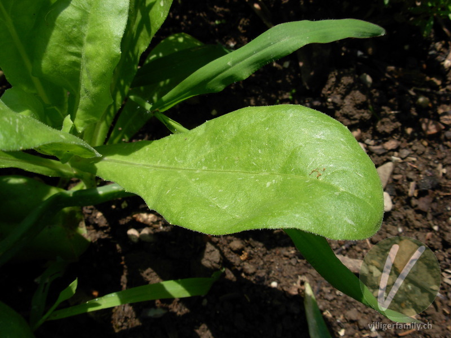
Q: How far is the narrow grass blade near x=264, y=54 from me, looking through this camera? A rough figure will do.
A: 15 cm
